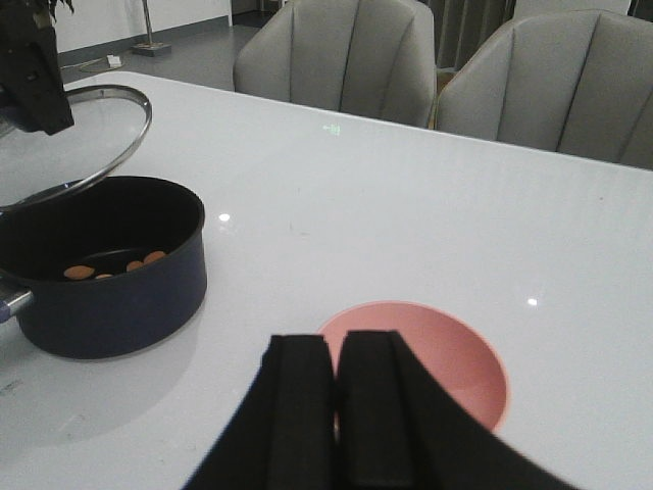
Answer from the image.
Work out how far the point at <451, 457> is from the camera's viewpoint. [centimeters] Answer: Maybe 6.9 cm.
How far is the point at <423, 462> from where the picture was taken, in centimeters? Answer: The camera is 7.1 cm from the point at <423, 462>.
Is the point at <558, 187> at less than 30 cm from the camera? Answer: No.
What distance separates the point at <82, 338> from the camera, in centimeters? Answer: The camera is 39.0 cm from the point at <82, 338>.
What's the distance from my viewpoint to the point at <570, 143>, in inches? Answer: Roughly 40.6 in.
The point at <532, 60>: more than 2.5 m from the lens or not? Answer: No.
